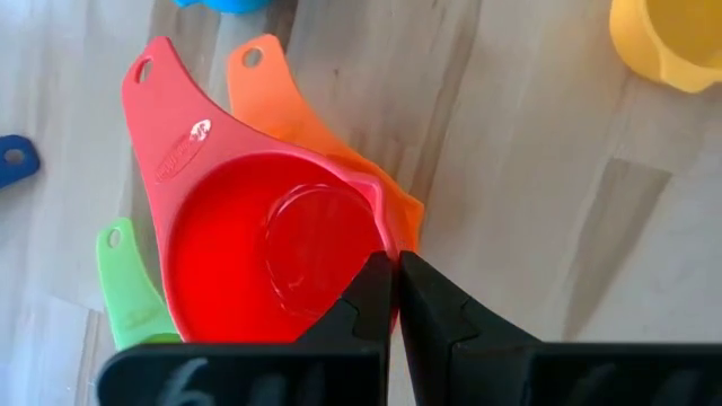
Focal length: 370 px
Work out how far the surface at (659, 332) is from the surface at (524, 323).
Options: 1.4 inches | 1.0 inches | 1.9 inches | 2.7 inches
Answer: 2.7 inches
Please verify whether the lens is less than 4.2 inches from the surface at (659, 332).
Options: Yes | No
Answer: No
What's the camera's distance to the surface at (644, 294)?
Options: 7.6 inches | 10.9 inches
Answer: 7.6 inches
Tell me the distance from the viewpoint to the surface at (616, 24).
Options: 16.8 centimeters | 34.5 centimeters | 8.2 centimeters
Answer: 16.8 centimeters
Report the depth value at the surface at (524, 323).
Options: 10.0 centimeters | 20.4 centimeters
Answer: 20.4 centimeters
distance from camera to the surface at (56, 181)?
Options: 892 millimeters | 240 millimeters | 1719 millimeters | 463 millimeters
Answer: 240 millimeters
